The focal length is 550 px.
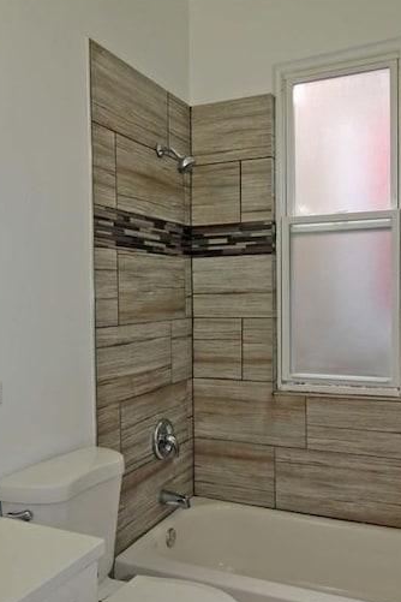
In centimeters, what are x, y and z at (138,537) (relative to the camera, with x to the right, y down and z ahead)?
(-26, 99, 231)

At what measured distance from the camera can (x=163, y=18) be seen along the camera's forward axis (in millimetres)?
2616

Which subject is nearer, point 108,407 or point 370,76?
point 108,407

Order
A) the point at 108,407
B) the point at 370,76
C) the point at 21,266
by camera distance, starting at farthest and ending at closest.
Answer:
the point at 370,76 → the point at 108,407 → the point at 21,266

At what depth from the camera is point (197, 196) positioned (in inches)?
112

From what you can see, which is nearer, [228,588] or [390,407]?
[228,588]

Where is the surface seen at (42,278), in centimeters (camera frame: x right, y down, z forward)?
(-52, -7, 183)

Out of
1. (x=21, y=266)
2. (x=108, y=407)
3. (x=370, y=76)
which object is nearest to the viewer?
(x=21, y=266)

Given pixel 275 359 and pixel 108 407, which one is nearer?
pixel 108 407

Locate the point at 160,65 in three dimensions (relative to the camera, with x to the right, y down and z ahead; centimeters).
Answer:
(-19, -109, 257)

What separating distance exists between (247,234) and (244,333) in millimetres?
487

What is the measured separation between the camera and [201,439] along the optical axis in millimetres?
2836

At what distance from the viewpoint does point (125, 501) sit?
7.33 ft

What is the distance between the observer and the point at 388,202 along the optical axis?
8.16 feet

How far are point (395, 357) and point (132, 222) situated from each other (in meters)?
1.30

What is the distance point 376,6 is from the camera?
248 cm

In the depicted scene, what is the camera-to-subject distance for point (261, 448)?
2.71 m

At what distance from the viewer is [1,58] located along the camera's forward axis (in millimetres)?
1675

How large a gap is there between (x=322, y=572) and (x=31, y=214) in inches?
78.1

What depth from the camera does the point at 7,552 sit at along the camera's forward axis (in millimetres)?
1104

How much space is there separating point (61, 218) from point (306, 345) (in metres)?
1.35

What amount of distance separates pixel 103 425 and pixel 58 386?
319 mm

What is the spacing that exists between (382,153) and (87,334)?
1547 millimetres
